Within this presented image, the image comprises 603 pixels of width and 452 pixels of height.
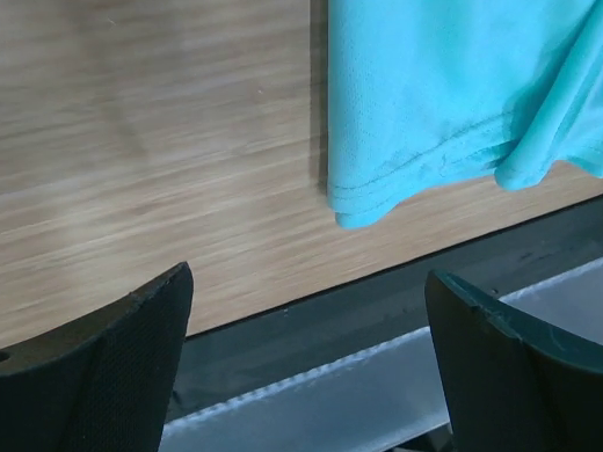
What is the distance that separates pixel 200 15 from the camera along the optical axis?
0.14 m

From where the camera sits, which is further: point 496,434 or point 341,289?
point 341,289

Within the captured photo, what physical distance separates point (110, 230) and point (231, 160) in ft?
0.19

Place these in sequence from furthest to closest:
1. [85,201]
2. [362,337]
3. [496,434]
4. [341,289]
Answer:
[362,337]
[341,289]
[85,201]
[496,434]

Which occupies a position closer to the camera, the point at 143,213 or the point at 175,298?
the point at 175,298

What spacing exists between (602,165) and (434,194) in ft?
0.32

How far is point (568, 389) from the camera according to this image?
0.07 metres

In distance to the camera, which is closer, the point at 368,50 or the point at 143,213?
the point at 368,50

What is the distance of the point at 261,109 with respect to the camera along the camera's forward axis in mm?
172

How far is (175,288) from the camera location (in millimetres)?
130

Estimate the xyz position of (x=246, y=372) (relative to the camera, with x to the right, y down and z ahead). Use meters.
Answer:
(-0.039, 0.105, 0.328)

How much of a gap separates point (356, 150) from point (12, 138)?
0.392 feet

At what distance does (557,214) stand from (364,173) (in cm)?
21.2

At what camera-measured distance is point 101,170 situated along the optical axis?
6.61 inches

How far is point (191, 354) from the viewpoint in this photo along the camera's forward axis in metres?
0.28

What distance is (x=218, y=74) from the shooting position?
0.508 ft

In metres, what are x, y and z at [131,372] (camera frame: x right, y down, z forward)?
(-0.037, 0.032, 0.100)

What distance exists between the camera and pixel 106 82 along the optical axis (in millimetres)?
144

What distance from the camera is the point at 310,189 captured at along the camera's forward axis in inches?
8.45

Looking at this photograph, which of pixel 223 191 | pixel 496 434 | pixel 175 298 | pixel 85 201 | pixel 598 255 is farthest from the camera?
pixel 598 255

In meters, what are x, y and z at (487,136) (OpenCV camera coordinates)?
(0.091, -0.044, 0.217)

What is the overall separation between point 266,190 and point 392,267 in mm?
132
